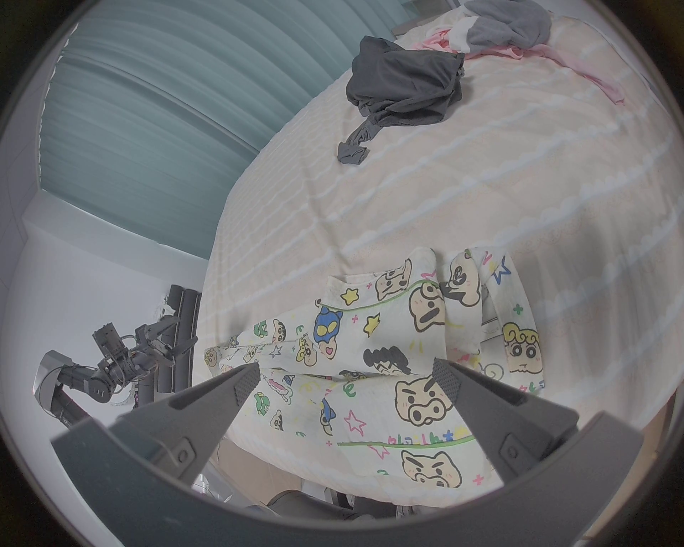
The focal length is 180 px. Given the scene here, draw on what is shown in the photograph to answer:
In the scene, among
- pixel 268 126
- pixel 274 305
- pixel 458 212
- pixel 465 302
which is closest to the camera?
pixel 465 302

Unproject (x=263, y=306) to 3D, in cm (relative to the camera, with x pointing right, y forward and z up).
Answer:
(-16.5, 37.1, -6.7)

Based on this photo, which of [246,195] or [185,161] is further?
[185,161]

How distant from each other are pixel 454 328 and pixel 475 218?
0.405 feet

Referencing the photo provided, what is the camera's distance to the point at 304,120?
2.225ft

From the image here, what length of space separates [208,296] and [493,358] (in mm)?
918

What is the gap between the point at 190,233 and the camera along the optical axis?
5.721 feet

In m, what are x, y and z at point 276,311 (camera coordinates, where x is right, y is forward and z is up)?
(-0.121, 0.333, -0.070)

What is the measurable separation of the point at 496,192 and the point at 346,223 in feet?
0.677

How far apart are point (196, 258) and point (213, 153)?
1.476m

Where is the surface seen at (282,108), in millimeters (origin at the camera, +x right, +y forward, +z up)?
(-413, 991, 1166)

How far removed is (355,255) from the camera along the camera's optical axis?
25.2 cm

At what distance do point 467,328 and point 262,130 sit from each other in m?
1.631

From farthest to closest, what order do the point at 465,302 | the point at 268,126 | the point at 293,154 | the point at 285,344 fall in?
the point at 268,126 → the point at 293,154 → the point at 285,344 → the point at 465,302

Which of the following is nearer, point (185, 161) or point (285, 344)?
point (285, 344)

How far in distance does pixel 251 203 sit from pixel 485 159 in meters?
0.766

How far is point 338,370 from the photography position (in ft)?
0.616

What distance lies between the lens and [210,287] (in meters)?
0.723

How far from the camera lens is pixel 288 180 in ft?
1.645

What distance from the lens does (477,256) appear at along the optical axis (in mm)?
129

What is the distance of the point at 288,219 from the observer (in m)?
0.413

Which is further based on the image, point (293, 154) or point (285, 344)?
point (293, 154)

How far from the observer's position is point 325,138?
44.9cm
